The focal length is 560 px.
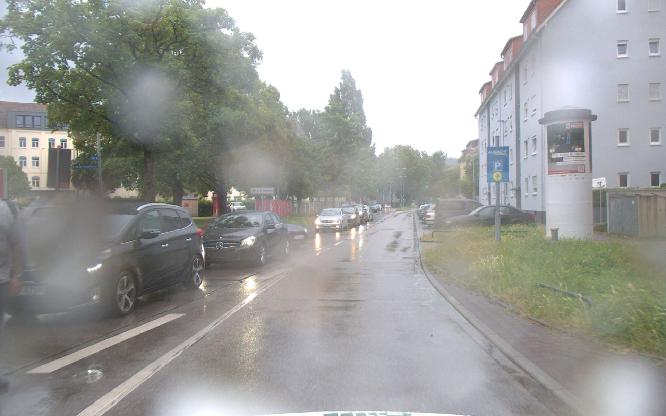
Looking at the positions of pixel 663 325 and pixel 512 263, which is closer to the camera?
pixel 663 325

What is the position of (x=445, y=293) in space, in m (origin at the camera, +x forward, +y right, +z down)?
(10.06, 1.92, 1.51)

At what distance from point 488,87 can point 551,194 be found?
51.7 metres

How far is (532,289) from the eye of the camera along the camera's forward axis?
27.8 feet

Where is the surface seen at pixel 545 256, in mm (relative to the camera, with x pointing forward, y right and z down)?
(11275, 4175, 983)

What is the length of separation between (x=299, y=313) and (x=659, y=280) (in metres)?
5.97

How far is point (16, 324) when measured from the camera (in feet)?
15.7

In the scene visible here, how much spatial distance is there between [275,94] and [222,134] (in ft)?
79.2

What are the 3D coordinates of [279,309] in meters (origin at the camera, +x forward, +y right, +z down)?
(8.73, -0.92, 1.55)

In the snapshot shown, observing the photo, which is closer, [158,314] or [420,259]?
[158,314]

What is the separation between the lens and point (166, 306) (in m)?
9.08

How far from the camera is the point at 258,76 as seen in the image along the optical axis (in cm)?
1759

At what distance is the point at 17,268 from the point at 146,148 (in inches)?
546

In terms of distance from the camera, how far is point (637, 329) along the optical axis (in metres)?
5.99

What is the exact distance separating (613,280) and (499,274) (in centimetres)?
204

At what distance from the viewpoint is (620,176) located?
36715 mm

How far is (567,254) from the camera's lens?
12121mm

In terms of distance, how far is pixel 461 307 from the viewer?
28.3ft

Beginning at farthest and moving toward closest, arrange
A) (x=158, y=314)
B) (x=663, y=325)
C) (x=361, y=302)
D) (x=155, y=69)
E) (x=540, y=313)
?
(x=155, y=69) > (x=361, y=302) > (x=158, y=314) > (x=540, y=313) > (x=663, y=325)

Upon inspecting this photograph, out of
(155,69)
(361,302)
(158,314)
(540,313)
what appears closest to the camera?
(540,313)

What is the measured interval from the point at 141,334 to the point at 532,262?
292 inches

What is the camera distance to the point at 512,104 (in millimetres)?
48642

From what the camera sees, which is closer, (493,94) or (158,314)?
(158,314)
